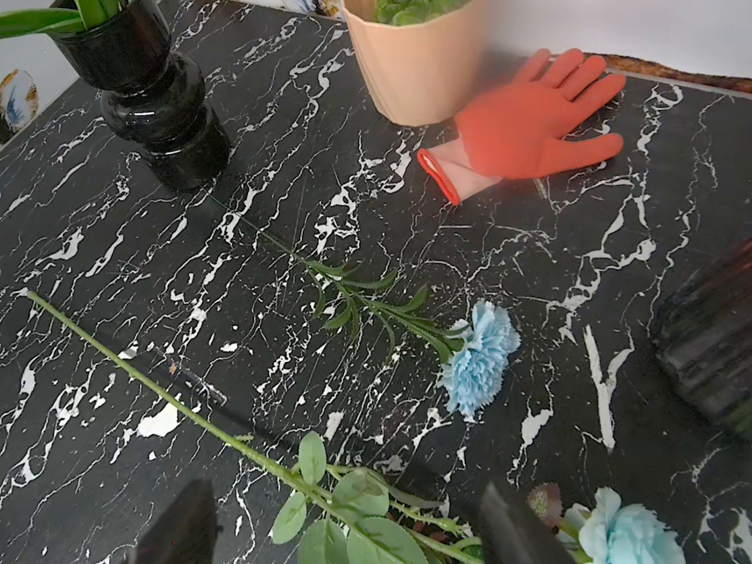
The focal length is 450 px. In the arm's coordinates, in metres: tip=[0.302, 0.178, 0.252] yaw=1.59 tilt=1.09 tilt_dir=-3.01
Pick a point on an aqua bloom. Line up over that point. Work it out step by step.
Aqua bloom: at (472, 371)
Spot straight below the gripper: (423, 557)
Offset right in the image: about 0.039 m
Offset up in the image: about 0.092 m
Image right, in the arm's axes = (cos(yaw), sin(yaw)) = (cos(1.59), sin(1.59)) = (-0.019, 1.000)
Image up, in the arm's axes = (-sin(yaw), cos(yaw)) = (-1.000, -0.019)
Move = offset right * image right + offset up * image up = 0.039 * (-0.019, 1.000) + 0.092 * (-1.000, -0.019) = (-0.093, 0.037) m
Goal = tip + move = (0.302, 0.178) + (-0.093, 0.037) = (0.209, 0.215) m
Length of the move = sqrt((-0.093)^2 + 0.037^2) = 0.100 m
Lined up before moving (within 0.02 m)? 0.100 >= 0.02, so no
